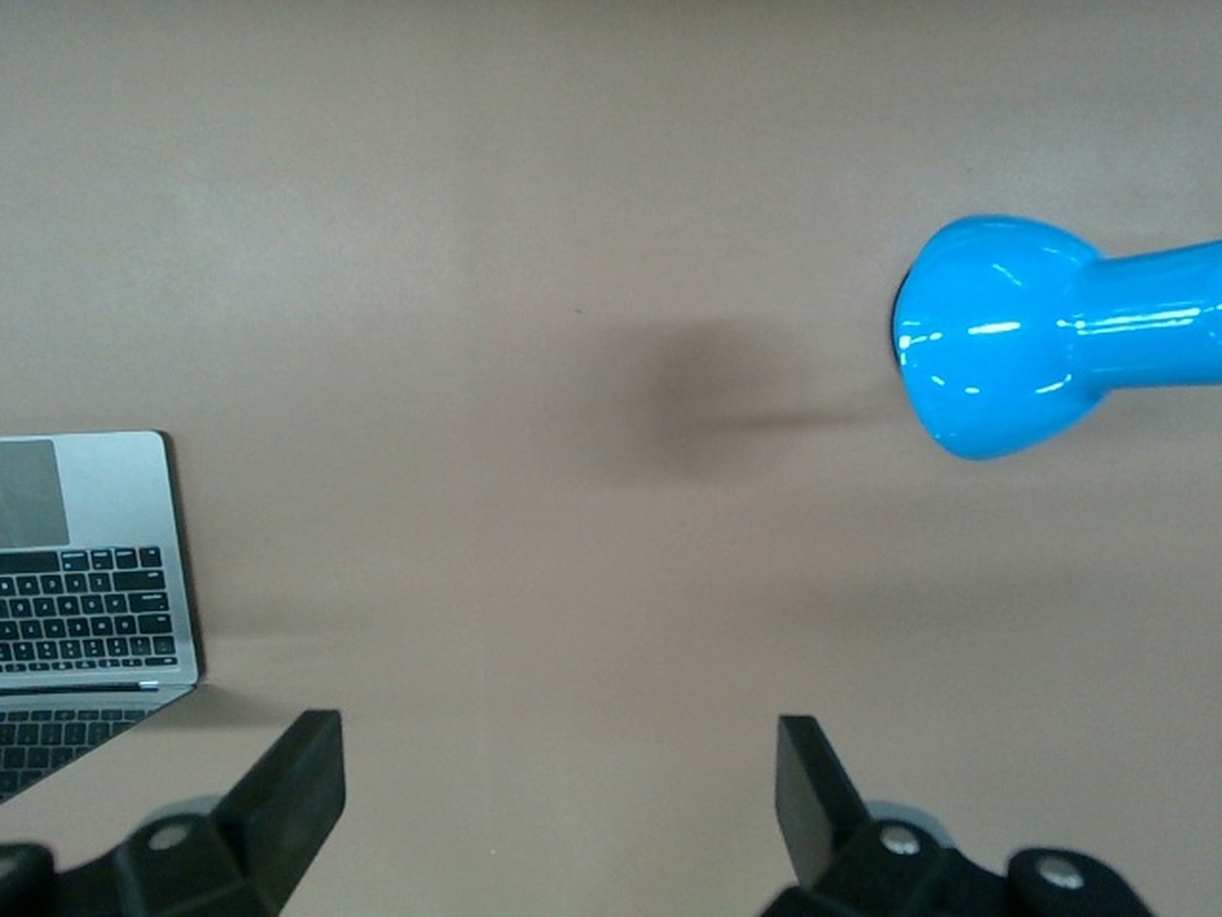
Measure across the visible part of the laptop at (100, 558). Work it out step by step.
Real size: about 24.6 cm
Opposite edges: (100, 432), (100, 744)
Size in the image = 744 - 432 = 312 px
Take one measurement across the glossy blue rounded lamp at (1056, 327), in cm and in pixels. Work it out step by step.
Real size: about 9.1 cm
Opposite edges: (1056, 228), (1056, 432)
Size in the image = 432 - 228 = 204 px
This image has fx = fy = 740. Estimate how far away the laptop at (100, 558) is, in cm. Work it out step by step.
Distance from the camera = focal length * real size / size in the image = 740 * 24.6 / 312 = 58.3 cm
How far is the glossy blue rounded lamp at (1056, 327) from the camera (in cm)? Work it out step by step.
Distance from the camera = focal length * real size / size in the image = 740 * 9.1 / 204 = 33.0 cm
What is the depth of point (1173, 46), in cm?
53.1
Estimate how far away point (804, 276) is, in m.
0.558
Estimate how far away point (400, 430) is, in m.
0.576
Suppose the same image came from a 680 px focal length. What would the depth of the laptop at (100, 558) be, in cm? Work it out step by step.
Distance from the camera = focal length * real size / size in the image = 680 * 24.6 / 312 = 53.6 cm
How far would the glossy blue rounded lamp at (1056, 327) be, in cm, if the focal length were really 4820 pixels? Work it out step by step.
Distance from the camera = focal length * real size / size in the image = 4820 * 9.1 / 204 = 215.0 cm
